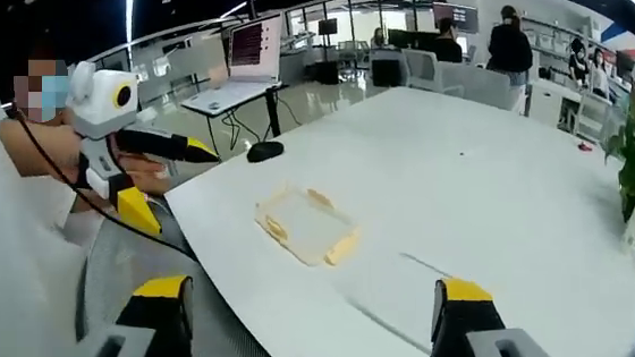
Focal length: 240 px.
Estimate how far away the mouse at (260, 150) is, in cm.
63.2
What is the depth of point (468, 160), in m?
0.50
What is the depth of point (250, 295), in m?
0.28
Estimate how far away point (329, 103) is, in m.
3.49
